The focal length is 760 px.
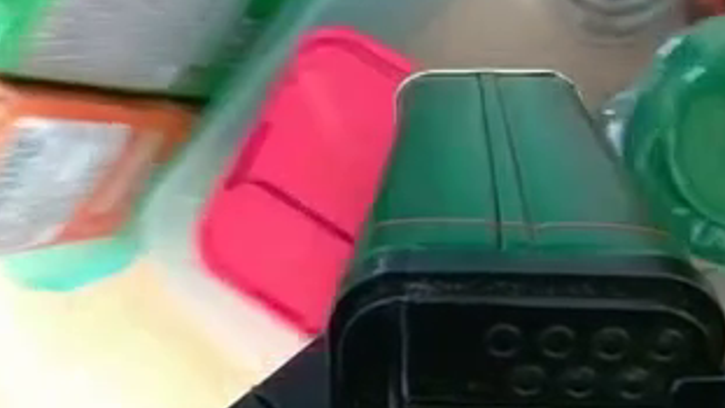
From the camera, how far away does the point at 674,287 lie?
0.062 meters

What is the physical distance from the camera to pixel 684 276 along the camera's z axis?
0.063m

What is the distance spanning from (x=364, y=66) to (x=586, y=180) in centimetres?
9.2

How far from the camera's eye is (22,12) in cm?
14.3

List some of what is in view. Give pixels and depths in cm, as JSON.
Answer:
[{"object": "red box", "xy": [294, 173], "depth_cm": 17.2}, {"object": "dark green container", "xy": [516, 206], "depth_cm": 7.8}]

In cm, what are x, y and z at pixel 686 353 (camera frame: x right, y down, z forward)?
(2.7, 1.3, 6.1)

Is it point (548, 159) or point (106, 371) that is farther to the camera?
point (106, 371)

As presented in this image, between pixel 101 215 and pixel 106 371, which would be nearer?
pixel 101 215

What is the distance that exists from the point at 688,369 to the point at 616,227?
0.016 meters

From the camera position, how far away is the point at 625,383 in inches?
2.47

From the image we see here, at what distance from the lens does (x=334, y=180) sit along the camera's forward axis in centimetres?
17.0

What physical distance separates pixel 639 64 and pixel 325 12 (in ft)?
0.337

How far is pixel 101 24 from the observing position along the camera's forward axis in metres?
0.158

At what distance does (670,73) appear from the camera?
0.129 metres

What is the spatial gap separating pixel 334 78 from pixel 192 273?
0.066m

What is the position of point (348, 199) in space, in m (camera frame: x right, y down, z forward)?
(-0.003, -0.001, 0.169)

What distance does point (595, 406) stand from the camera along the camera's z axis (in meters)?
0.064

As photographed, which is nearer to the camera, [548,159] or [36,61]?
[548,159]
